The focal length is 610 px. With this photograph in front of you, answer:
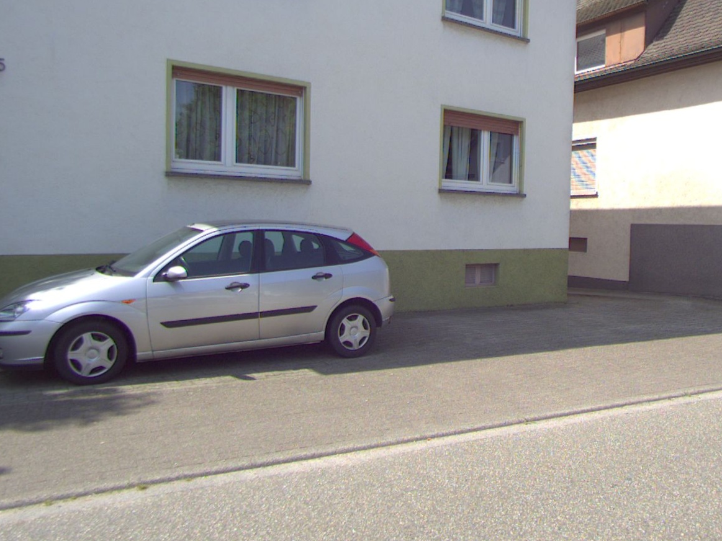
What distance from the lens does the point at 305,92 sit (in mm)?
8780

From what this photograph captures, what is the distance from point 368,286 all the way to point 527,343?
85.0 inches

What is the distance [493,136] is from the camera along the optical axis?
36.9 feet

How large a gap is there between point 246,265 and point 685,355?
5.28m

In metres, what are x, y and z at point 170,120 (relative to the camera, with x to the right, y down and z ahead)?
(-2.49, -1.91, 8.23)

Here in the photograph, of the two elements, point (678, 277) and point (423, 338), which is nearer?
point (423, 338)

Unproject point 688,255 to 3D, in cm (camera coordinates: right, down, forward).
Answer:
(754, -33, 1347)

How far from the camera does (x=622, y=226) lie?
15032 mm

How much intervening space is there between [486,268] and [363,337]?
460 cm

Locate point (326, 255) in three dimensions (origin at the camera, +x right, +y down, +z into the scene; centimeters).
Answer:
(-38, -17, 696)

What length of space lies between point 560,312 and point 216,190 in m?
5.71

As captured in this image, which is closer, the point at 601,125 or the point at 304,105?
the point at 304,105

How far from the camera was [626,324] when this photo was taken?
8.96 m

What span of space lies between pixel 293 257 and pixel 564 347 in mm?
3546

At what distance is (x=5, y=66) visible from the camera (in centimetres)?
701

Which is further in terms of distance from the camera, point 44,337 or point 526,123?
point 526,123

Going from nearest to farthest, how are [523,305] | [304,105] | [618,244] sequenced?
[304,105] → [523,305] → [618,244]

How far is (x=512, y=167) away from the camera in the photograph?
438 inches

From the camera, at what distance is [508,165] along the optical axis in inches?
437

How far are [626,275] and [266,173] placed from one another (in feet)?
33.5

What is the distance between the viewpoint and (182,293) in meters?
6.07

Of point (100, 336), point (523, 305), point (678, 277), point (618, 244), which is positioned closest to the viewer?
point (100, 336)

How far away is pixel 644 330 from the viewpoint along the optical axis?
841cm
